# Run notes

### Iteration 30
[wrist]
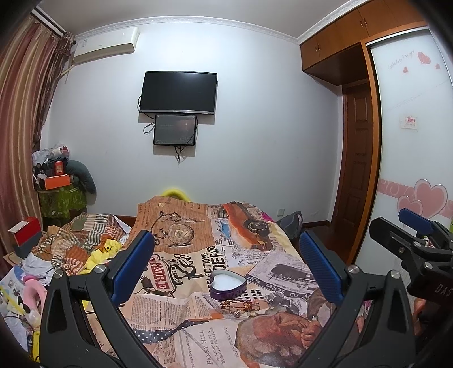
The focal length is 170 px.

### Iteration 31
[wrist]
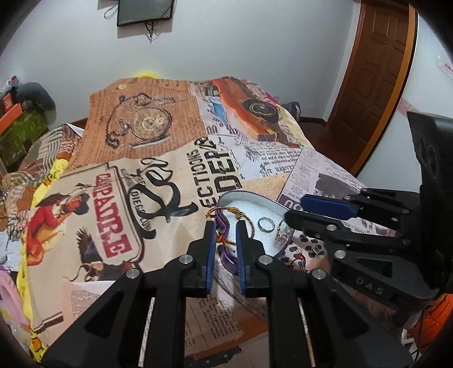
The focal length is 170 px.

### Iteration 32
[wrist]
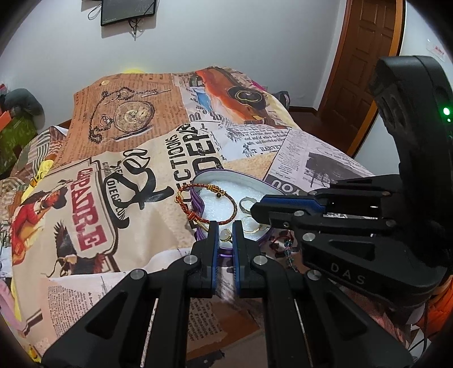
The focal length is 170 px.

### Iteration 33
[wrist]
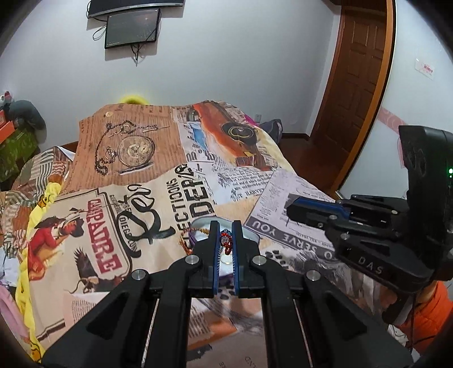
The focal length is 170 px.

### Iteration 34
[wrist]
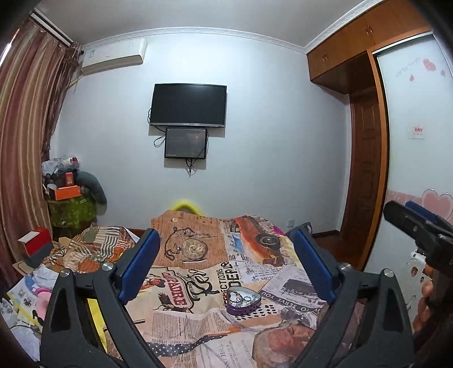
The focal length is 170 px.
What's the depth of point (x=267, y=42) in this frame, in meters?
Approximately 1.6 meters.
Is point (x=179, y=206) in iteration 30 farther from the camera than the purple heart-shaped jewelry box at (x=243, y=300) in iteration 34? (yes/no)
Yes.
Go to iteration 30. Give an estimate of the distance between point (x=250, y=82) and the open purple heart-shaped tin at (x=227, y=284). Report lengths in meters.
Approximately 1.8 meters.
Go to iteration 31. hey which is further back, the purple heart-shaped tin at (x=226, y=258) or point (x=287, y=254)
Point (x=287, y=254).
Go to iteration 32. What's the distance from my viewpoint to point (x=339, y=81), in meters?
Approximately 1.4 meters.
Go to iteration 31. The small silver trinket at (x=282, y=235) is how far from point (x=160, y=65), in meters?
Approximately 1.4 meters.
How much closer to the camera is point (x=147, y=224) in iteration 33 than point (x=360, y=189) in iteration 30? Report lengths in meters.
1.4 meters.
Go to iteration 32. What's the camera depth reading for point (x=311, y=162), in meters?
Approximately 0.3 meters.
